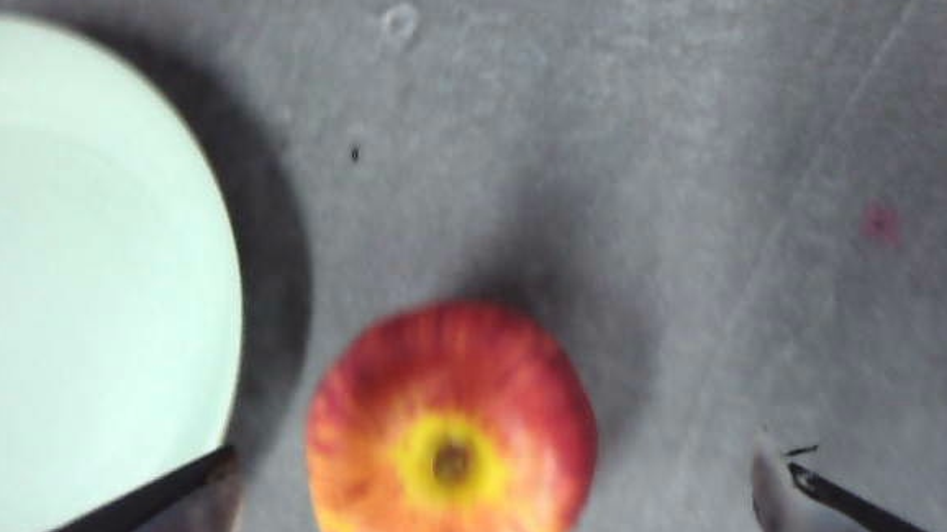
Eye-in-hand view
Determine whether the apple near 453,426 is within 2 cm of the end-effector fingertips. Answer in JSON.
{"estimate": false}
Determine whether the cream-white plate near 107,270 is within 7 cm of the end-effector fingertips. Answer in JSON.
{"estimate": false}
